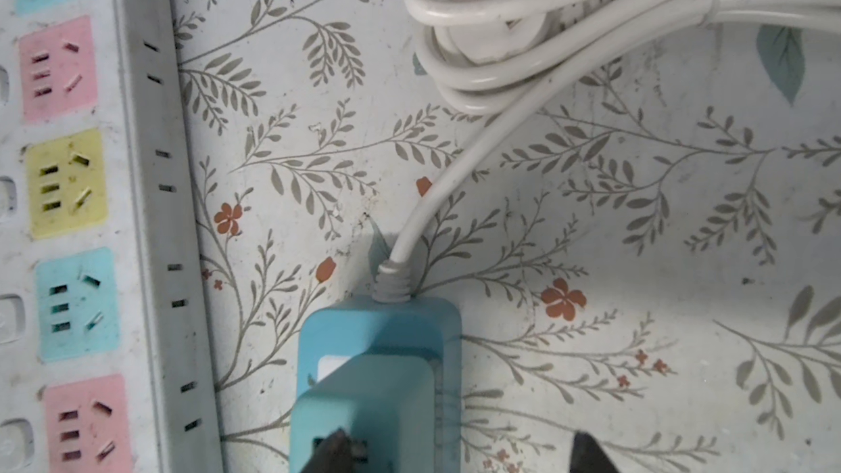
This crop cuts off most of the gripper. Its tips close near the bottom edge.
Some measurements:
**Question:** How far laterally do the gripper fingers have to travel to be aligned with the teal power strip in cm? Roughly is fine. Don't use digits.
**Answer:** left three centimetres

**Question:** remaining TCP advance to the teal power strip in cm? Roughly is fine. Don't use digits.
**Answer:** five centimetres

